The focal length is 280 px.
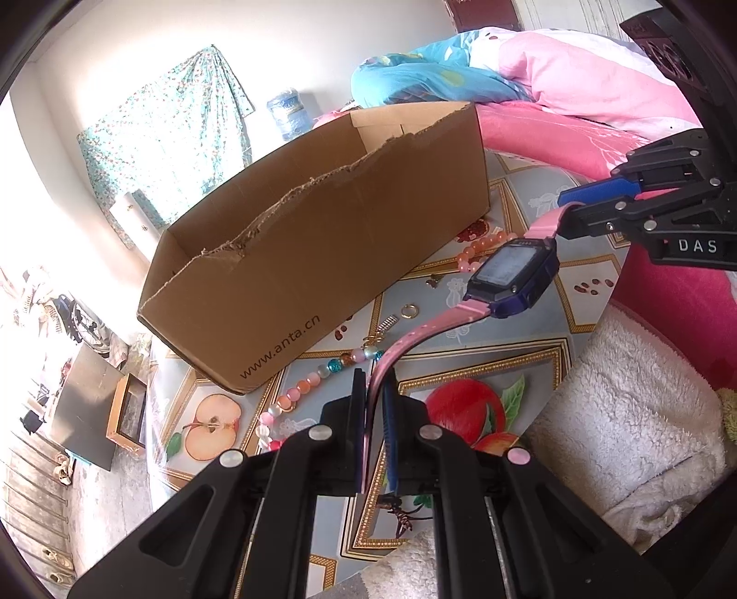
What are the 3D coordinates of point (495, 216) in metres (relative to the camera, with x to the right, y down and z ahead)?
(0.124, -0.092, 0.247)

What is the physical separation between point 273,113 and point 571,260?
202.4 cm

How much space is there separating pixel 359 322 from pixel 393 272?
49 millimetres

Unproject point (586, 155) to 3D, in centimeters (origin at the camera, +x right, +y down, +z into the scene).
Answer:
(26.9, -19.1, 23.3)

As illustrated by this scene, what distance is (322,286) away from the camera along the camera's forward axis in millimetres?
193

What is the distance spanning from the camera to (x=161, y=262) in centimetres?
20.5

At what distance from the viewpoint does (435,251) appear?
23.9 cm

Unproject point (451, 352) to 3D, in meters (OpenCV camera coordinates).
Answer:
(0.052, 0.027, 0.175)

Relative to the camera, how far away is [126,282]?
4.349 ft

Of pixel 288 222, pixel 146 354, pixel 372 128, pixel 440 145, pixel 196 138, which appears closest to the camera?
pixel 288 222

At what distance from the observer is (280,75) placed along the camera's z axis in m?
1.450

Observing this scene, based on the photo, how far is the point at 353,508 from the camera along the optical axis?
12.9 cm

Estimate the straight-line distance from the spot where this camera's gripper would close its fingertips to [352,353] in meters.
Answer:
0.064

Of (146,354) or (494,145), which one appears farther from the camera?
(146,354)

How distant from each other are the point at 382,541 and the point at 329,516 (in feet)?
0.111

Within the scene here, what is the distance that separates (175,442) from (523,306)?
0.292m

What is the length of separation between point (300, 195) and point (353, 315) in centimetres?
10.6

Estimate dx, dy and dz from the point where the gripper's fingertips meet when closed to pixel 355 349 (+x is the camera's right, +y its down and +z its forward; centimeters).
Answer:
(-0.9, -0.8, 6.3)

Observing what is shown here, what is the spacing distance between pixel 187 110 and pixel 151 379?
79.88 inches

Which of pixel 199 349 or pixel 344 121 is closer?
pixel 199 349

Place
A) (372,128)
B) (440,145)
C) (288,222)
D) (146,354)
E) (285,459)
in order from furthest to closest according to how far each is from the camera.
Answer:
(146,354) > (372,128) > (440,145) > (288,222) > (285,459)

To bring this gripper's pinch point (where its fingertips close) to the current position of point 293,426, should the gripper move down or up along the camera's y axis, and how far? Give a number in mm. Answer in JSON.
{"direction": "down", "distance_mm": 45}

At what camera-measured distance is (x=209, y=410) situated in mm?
209

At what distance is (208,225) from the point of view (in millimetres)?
304

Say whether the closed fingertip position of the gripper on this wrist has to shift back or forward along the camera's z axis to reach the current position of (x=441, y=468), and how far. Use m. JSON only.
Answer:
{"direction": "back", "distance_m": 0.068}

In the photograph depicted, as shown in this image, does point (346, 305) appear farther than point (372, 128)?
No

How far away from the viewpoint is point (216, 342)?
0.167 metres
